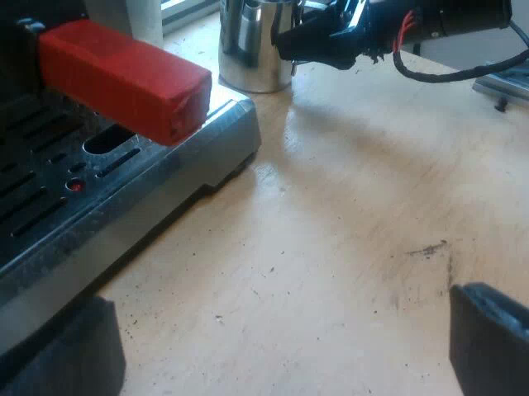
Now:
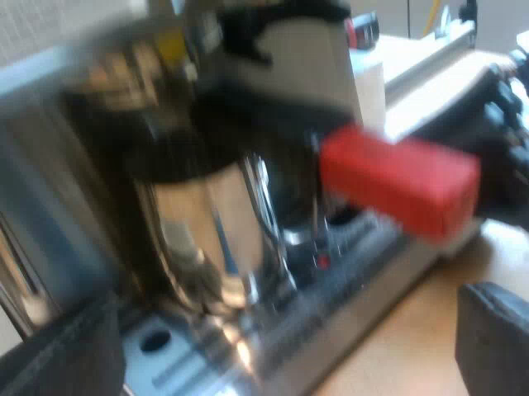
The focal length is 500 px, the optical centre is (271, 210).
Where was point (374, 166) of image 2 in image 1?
[99, 59]
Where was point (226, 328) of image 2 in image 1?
out of view
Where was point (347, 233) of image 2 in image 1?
[107, 156]
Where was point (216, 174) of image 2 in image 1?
out of view
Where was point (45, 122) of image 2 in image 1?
out of view
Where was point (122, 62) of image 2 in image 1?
out of view
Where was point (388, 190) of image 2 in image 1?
[114, 87]
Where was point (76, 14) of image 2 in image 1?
out of view
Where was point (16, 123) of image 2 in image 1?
out of view
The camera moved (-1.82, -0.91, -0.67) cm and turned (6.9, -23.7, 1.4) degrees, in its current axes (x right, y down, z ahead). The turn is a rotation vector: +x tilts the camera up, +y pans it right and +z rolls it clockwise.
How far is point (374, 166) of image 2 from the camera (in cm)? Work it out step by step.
Match in image 1: (99, 59)
Lens distortion: small
Corrected for the turn = (99, 59) rotated by (-6.9, 23.7, -1.4) degrees = (311, 131)
Shift in x = 311 - 374 = -63 px
Pixels from centre = 311 - 271 = 40 px
Depth = (focal length × move right - pixels from centre × move ahead) / shift = (500 × (-1.82) - 40 × (-0.67)) / (-63) = (-910 - (-26.8)) / (-63) = -883.2 / (-63) = 14.0 cm
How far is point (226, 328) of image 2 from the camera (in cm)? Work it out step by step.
Match in image 1: out of view, so can't triangulate
Estimated depth ≈ 29.4 cm
